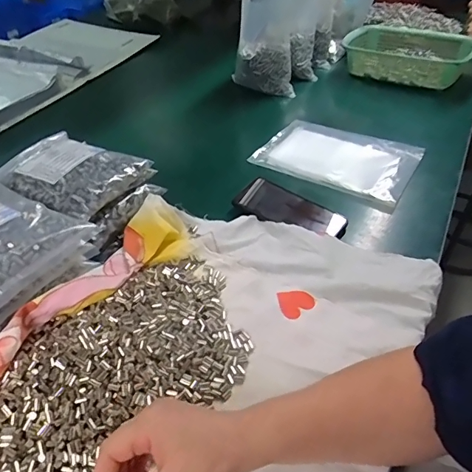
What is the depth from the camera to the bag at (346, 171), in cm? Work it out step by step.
Edge pixels: (276, 133), (409, 181)
Actual size across the line of sight: about 25.1 cm
Apparent size = sqrt((409 - 276)^2 + (181 - 133)^2) = 141 px
Focal length: about 420 px
Distance from the camera = focal length * actual size / apparent size = 420 * 25.1 / 141 = 74.8 cm
